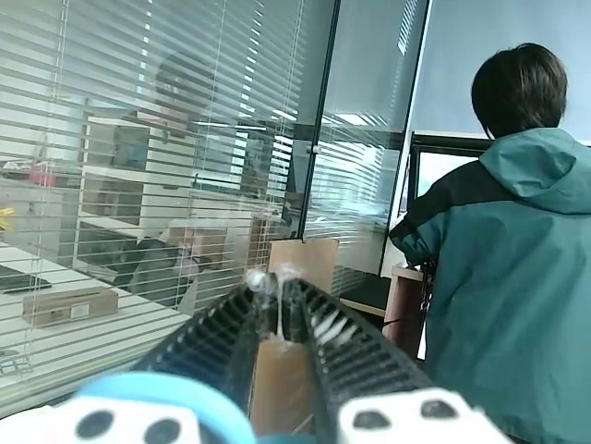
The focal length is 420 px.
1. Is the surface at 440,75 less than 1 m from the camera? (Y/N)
N
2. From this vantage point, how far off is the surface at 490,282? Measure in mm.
I'd say 869 mm.
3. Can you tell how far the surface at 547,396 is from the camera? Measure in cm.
Roughly 79.0 cm.
